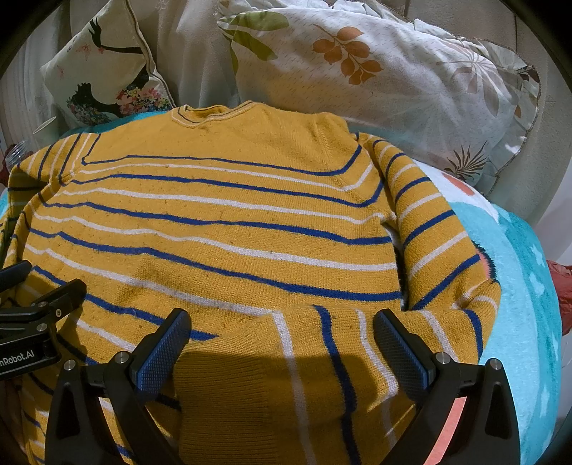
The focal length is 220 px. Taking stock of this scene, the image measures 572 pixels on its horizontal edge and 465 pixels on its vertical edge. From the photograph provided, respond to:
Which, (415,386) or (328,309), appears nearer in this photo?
(415,386)

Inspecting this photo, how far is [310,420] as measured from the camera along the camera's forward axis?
0.07 meters

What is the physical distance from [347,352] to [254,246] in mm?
80

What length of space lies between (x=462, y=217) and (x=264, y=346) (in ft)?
0.84

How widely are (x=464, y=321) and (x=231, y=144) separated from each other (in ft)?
0.82

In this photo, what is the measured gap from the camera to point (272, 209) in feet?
0.51

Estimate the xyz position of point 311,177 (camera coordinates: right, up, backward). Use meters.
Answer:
(0.024, 0.059, -0.186)

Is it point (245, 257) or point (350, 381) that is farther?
point (245, 257)

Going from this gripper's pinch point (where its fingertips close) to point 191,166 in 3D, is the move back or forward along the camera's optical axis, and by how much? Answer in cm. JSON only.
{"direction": "forward", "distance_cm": 5.2}

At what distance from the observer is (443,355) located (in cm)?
6.0

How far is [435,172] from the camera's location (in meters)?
0.25

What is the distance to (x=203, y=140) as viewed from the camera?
0.722ft

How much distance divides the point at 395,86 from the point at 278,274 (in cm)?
26.4

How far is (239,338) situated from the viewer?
9.1cm

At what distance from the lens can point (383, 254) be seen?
0.443 feet

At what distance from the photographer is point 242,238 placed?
0.14 metres

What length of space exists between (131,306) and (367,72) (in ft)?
1.05

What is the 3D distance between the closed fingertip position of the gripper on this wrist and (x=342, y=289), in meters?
0.04

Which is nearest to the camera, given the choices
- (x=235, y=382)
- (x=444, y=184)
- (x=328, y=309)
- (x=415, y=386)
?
(x=415, y=386)

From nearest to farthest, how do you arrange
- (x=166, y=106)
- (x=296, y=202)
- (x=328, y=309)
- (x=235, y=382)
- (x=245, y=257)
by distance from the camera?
1. (x=235, y=382)
2. (x=328, y=309)
3. (x=245, y=257)
4. (x=296, y=202)
5. (x=166, y=106)

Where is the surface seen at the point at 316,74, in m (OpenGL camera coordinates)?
(0.042, 0.215, -0.216)

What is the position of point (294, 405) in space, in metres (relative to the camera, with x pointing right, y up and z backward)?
(0.004, -0.064, -0.072)

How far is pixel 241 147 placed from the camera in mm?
212

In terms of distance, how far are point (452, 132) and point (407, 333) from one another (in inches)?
11.77

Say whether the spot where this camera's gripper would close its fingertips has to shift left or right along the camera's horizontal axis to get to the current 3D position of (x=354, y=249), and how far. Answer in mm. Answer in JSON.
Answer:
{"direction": "right", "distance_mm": 45}

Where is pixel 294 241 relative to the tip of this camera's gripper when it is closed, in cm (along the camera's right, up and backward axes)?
(0.6, 3.8, -0.9)

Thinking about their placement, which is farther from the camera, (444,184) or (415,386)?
(444,184)
